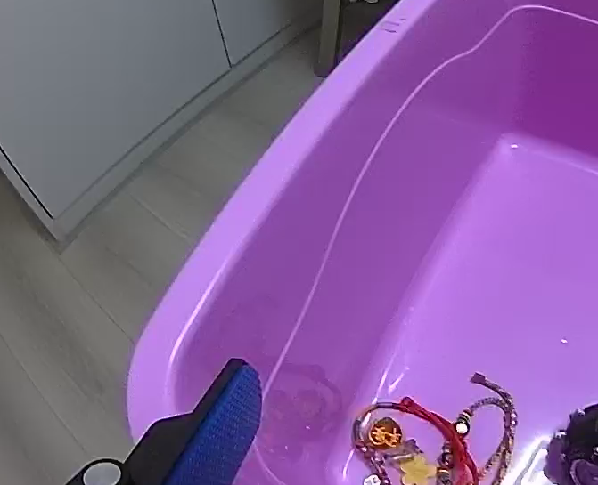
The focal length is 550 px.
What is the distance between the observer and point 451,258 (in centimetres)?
35.4

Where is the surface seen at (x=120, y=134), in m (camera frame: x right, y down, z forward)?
(-0.375, -0.212, 1.074)

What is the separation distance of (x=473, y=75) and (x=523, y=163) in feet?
0.38

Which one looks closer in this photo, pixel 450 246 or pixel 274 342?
pixel 274 342

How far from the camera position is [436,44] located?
24.1 cm

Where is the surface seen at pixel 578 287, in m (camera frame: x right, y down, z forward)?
(0.183, 0.032, 0.326)

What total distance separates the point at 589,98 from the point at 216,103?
3.290 ft

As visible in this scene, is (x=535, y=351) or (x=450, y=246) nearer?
(x=535, y=351)

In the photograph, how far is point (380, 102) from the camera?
0.709 feet

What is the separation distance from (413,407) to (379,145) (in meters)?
0.16

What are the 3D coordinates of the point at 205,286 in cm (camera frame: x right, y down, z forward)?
(-2.8, 1.3, 15.9)

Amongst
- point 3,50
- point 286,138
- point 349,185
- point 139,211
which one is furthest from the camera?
point 139,211

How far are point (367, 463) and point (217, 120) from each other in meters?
1.02

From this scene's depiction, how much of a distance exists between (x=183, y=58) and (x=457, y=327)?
0.94m

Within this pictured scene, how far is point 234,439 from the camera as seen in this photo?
0.346ft

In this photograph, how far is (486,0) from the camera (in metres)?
0.27

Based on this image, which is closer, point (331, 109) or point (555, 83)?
point (331, 109)

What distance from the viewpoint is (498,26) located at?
30.4 centimetres

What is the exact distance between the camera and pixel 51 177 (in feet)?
3.25

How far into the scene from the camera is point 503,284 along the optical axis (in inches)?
13.32

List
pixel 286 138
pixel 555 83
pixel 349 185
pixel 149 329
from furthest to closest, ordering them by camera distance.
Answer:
pixel 555 83 > pixel 349 185 > pixel 286 138 > pixel 149 329

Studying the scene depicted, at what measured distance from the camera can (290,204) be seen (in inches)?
7.16

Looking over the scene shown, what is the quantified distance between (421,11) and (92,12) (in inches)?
32.75
